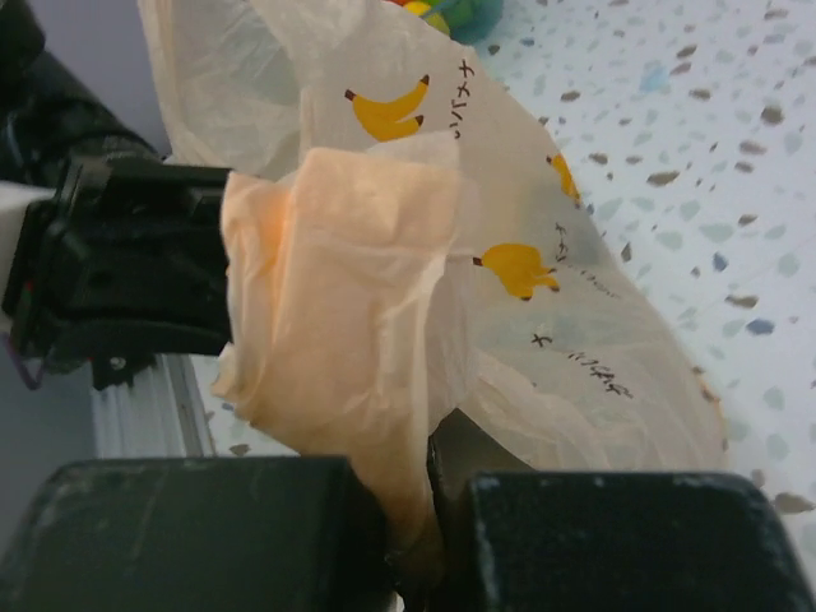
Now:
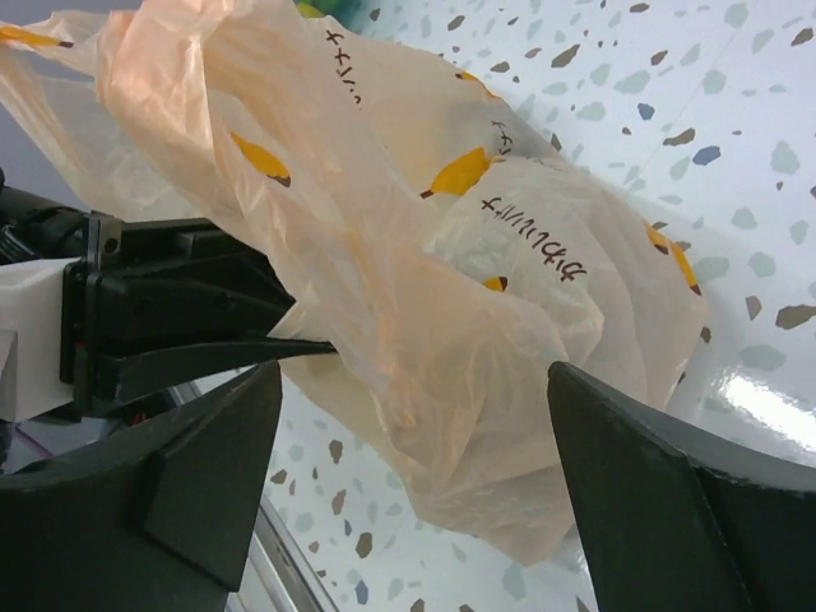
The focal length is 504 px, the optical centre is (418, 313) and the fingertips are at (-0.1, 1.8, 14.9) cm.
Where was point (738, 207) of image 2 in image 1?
[773, 386]
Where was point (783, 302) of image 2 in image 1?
[784, 488]
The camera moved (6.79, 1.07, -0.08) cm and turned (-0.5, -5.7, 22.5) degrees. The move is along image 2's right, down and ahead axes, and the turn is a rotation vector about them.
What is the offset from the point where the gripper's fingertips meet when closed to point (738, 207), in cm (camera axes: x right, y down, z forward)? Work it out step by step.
Match in image 1: (773, 386)
Lens distortion: small
With the camera's turn undone = (773, 386) rotated by (0.5, 5.7, -22.5) degrees = (853, 224)
Shift in x = 853 - 738 = 115 px
Pixels from centre = 853 - 418 = 435 px
Depth = (focal length · move right - pixels from centre · move ahead) / shift = (504 · 6.79 - 435 · (-0.08)) / 115 = (3422.16 - (-34.8)) / 115 = 3456.96 / 115 = 30.1 cm
Right of the camera ≈ 19.5 cm
Down from the camera ≈ -6.4 cm
From the fingertips = (right, down, depth) - fingertips = (19.5, -6.4, 30.1) - (-0.1, 1.8, 14.9) = (19.6, -8.2, 15.2) cm
Between the fingers? no
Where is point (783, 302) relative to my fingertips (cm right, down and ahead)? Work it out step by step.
Match in image 1: (784, 488)
Lens distortion: small
With the camera's turn undone = (784, 488) rotated by (0.5, 5.7, -22.5) degrees = (909, 322)
Shift in x = 909 - 783 = 126 px
Pixels from centre = 909 - 418 = 491 px
Depth = (focal length · move right - pixels from centre · move ahead) / shift = (504 · 6.79 - 491 · (-0.08)) / 126 = (3422.16 - (-39.28)) / 126 = 3461.44 / 126 = 27.5 cm
Right of the camera ≈ 20.3 cm
Down from the camera ≈ -0.6 cm
From the fingertips = (right, down, depth) - fingertips = (20.3, -0.6, 27.5) - (-0.1, 1.8, 14.9) = (20.4, -2.4, 12.6) cm
Between the fingers? no
